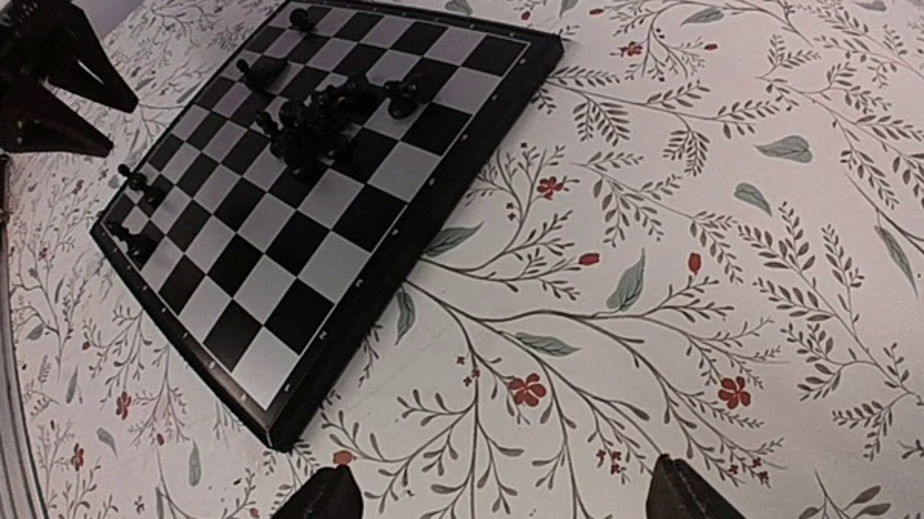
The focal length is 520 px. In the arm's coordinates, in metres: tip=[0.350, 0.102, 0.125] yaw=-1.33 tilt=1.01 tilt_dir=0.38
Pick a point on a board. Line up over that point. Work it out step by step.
Board: pixel (353, 228)
Spot straight below the gripper: (566, 500)
Error right in the image ≈ -0.100 m
Error up in the image ≈ 0.137 m
Image right, in the arm's axes = (cos(yaw), sin(yaw)) = (cos(-1.33), sin(-1.33)) = (0.238, -0.971)
Image up, in the arm's axes = (-sin(yaw), cos(yaw)) = (0.971, 0.238)
Move = error right * image right + error up * image up = -0.100 * (0.238, -0.971) + 0.137 * (0.971, 0.238) = (0.109, 0.130) m
New position = tip + move = (0.350, 0.102) + (0.109, 0.130) = (0.459, 0.232) m
Length of the move = sqrt(0.109^2 + 0.130^2) = 0.170 m
Already lined up (within 0.02 m)? 0.170 >= 0.02, so no
